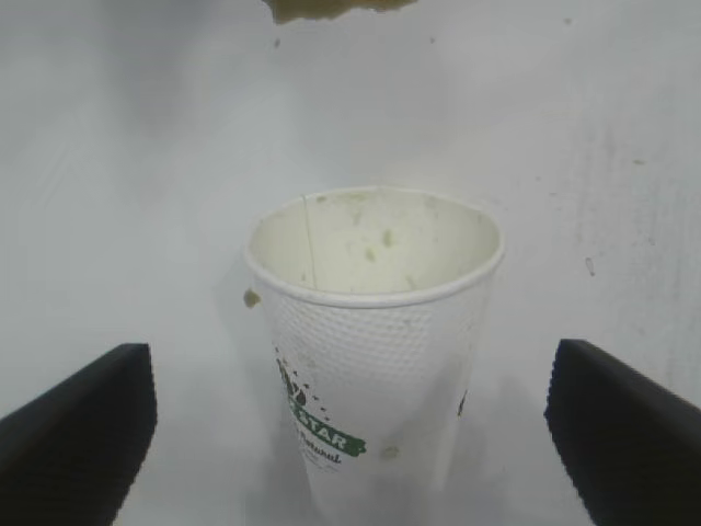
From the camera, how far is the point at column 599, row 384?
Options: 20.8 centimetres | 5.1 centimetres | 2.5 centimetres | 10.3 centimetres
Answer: 10.3 centimetres
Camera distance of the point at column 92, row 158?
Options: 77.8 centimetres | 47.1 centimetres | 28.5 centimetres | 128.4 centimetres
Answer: 28.5 centimetres
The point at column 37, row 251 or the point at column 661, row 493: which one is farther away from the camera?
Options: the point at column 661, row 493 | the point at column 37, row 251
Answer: the point at column 37, row 251
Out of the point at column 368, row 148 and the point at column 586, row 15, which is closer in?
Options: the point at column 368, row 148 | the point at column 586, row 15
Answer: the point at column 586, row 15
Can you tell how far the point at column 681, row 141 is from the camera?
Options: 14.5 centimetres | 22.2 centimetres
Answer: 22.2 centimetres
